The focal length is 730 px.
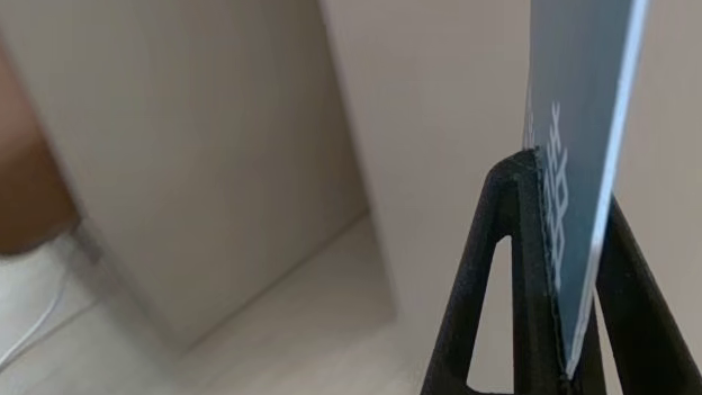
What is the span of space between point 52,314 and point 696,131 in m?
1.07

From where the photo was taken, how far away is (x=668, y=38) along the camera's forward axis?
1.310ft

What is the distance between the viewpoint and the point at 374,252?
3.880 ft

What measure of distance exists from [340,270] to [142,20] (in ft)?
1.61

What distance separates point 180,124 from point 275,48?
0.513ft

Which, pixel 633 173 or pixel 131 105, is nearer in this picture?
pixel 633 173

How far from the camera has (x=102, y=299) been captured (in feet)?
4.02

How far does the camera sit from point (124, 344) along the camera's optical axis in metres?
1.16

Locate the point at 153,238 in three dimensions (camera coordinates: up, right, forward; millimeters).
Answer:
(-53, -251, 1002)

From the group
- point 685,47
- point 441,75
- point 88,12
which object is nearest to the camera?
point 685,47

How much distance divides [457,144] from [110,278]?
83.6 cm

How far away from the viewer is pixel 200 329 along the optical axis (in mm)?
1135

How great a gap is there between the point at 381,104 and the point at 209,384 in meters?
0.64

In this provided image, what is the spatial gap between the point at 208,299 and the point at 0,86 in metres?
0.40

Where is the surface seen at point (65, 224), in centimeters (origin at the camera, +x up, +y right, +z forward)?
(-3.3, -33.3, 93.3)

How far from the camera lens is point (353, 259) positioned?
1.18 meters

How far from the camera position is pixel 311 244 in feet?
3.96

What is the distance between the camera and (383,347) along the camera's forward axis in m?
1.05

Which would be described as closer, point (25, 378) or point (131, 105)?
point (131, 105)

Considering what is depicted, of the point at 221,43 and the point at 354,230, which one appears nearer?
the point at 221,43

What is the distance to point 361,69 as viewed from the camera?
1.896 feet

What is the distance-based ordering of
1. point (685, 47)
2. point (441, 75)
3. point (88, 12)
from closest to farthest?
point (685, 47), point (441, 75), point (88, 12)

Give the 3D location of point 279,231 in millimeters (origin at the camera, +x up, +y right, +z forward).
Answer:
(-52, -103, 1150)
